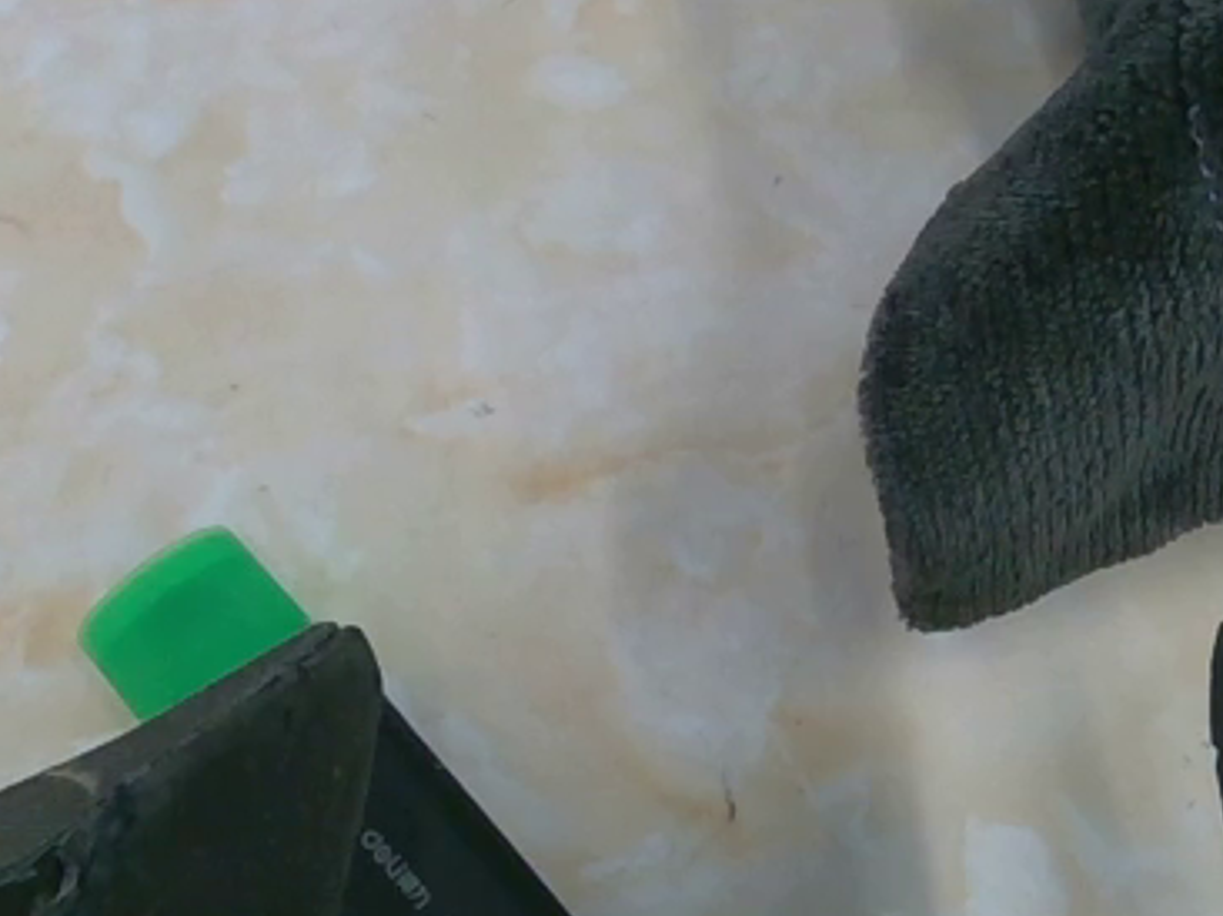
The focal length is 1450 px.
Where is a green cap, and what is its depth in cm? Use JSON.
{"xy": [198, 610], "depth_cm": 20.1}
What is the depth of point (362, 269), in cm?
24.9
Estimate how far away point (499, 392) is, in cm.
23.7
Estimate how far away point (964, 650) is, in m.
0.215
